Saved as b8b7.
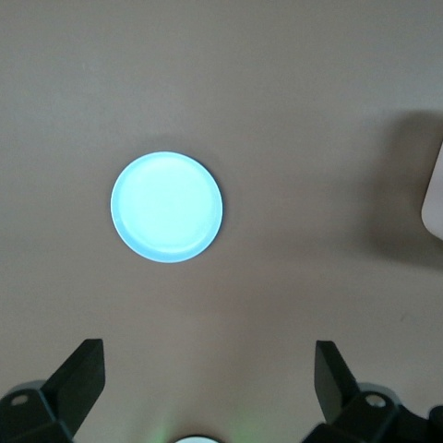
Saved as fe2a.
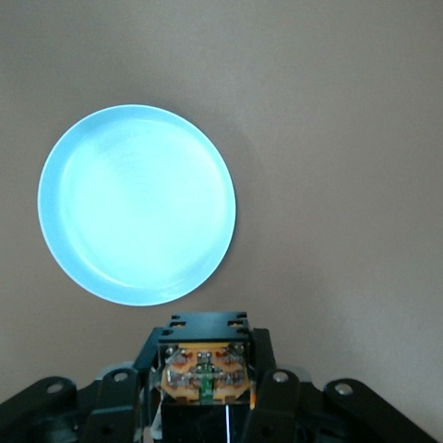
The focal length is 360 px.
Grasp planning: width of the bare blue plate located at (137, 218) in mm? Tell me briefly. Best guess: 189 millimetres.
